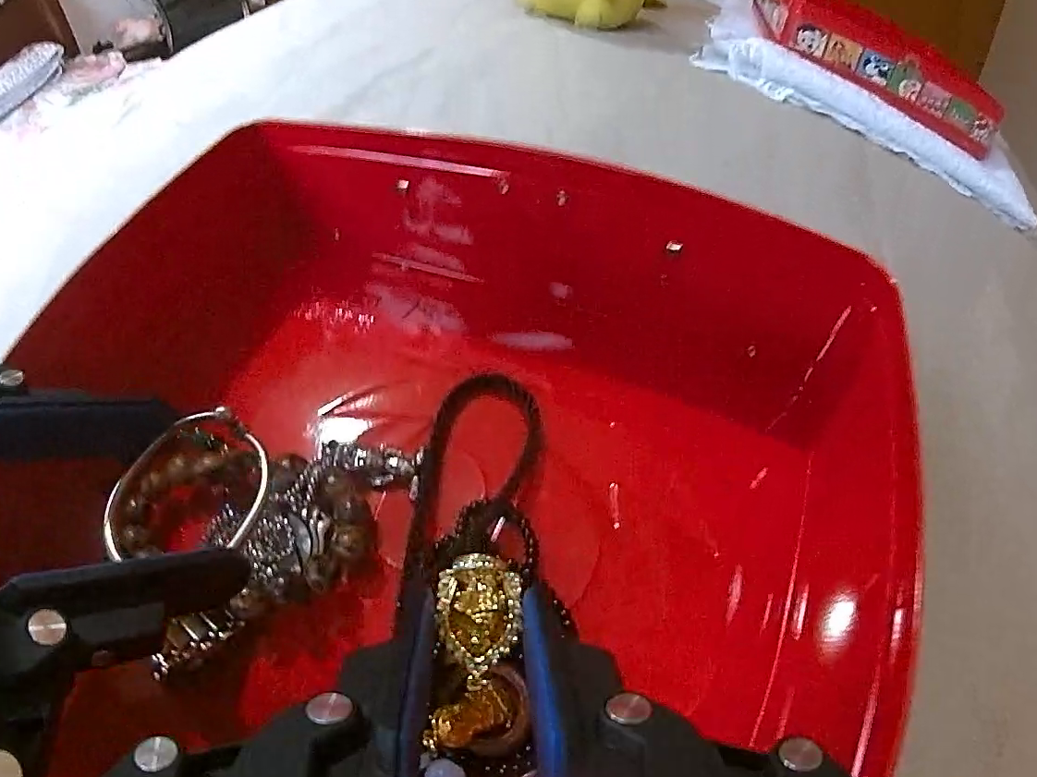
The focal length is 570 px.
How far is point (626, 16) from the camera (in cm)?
38.8
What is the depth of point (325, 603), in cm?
16.0
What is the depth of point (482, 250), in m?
0.20
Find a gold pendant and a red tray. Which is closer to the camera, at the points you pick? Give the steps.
Gold pendant: pixel (478, 595), depth ≈ 12.1 cm
Red tray: pixel (725, 503), depth ≈ 17.3 cm
Comparison: 12.1 < 17.3
Answer: gold pendant
